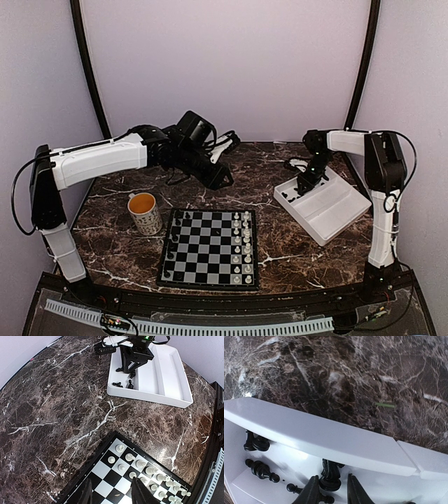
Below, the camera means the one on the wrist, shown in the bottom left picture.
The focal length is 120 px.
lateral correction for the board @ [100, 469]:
left
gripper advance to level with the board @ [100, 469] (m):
0.123
